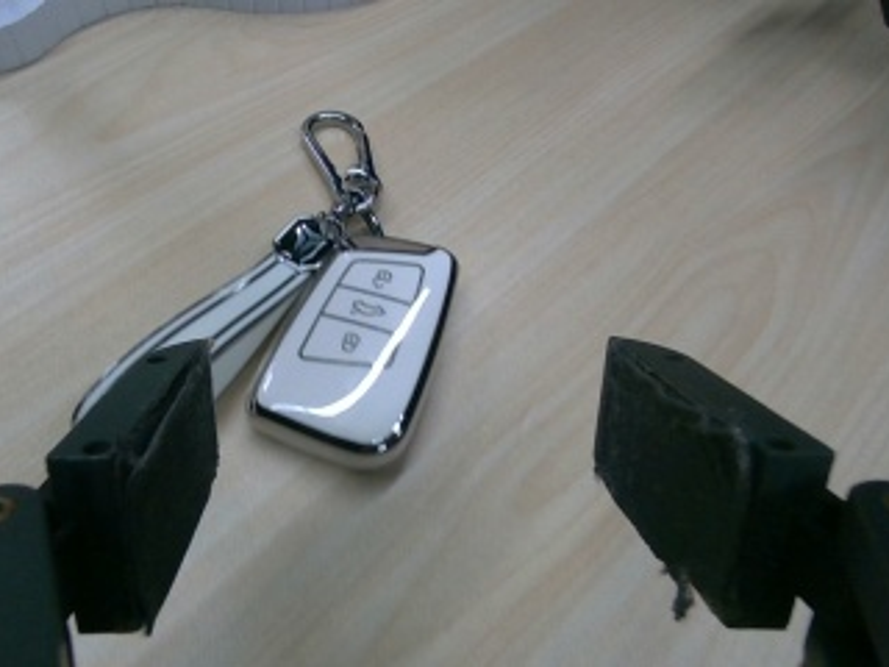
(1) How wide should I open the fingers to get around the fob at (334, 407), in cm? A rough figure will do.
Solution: 4 centimeters
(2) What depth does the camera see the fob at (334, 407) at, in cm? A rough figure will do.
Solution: 14 centimeters
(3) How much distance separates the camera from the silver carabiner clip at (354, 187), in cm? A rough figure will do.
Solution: 20 centimeters
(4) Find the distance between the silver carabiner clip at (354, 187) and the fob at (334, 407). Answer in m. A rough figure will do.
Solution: 0.08 meters
